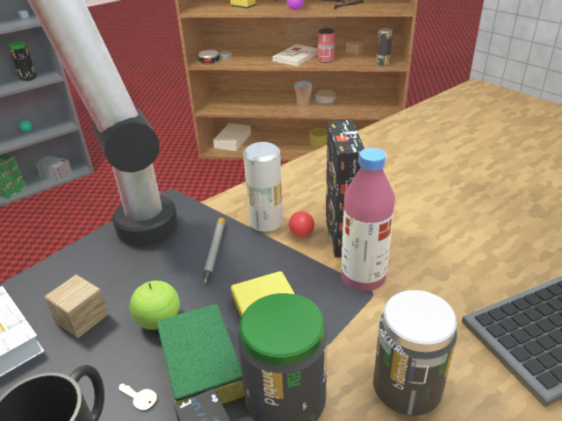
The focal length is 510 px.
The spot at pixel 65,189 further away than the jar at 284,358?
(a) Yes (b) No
a
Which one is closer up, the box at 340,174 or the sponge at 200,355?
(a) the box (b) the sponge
b
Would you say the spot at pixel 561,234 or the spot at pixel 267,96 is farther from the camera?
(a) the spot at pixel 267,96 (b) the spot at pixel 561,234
a
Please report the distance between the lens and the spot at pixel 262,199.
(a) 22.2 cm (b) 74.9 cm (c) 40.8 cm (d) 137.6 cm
b
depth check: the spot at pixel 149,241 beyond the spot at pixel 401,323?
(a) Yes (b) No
a
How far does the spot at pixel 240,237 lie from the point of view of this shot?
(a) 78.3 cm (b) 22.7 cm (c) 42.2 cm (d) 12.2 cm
a
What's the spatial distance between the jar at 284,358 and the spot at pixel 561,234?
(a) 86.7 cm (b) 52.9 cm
b
